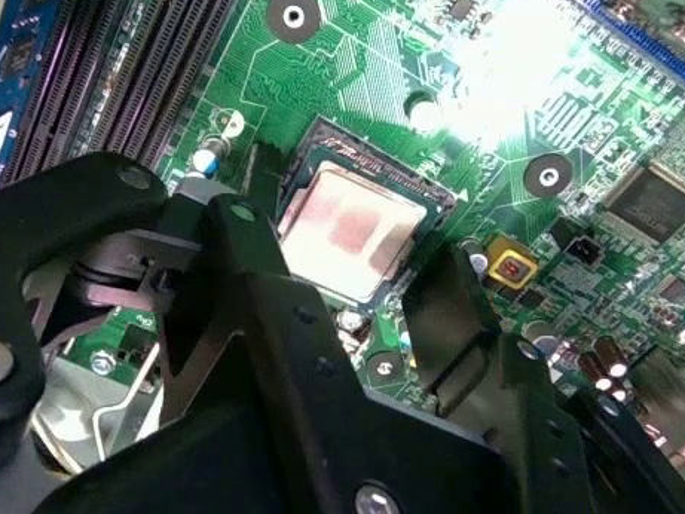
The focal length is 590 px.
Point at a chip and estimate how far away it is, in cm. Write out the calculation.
Position in the image: (650, 201)
Opposite edges: (633, 228), (674, 179)
Size in the image = sqrt((674 - 633)^2 + (228 - 179)^2) = 64 px
Physical size: about 1.6 cm
Depth = focal length * physical size / size in the image = 590 * 1.6 / 64 = 14.8 cm
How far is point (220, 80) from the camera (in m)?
0.139
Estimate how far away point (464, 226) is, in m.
0.158
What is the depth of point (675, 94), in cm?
13.9
